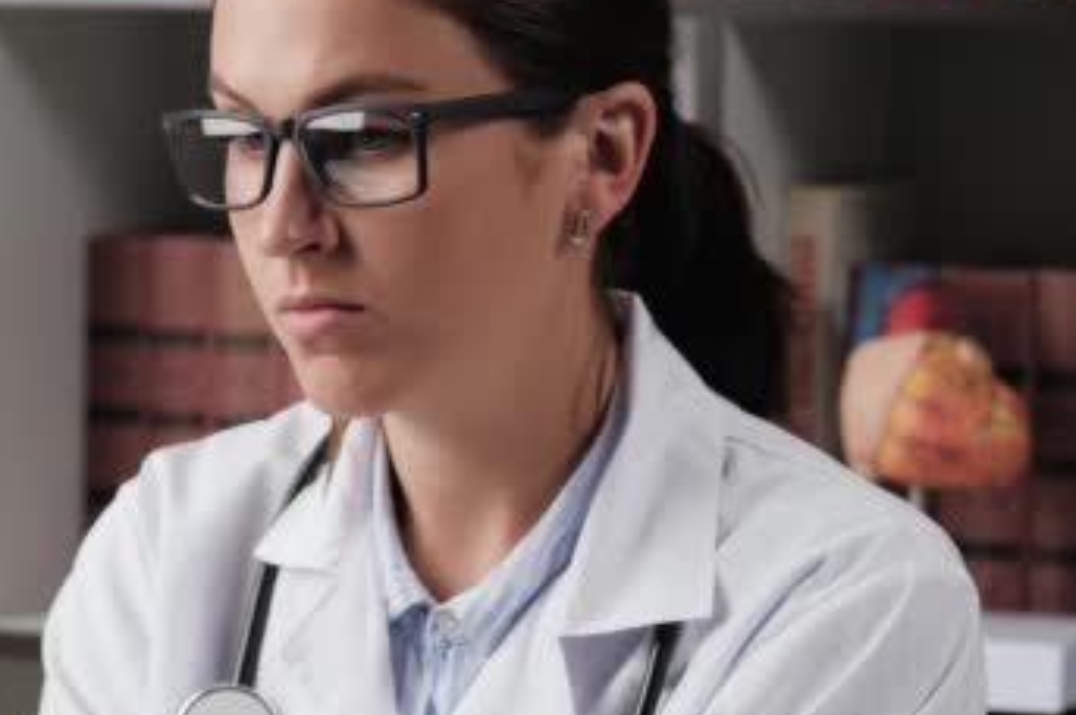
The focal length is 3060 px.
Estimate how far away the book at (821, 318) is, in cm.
239.1
